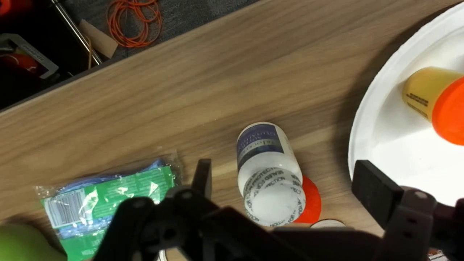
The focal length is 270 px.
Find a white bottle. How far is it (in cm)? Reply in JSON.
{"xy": [266, 166], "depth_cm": 17.6}
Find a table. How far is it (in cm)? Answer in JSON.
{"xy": [163, 108], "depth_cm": 22.9}
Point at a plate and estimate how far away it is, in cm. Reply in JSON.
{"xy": [393, 159], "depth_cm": 25.3}
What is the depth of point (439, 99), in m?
0.179
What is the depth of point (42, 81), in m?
1.104
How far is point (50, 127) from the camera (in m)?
0.236
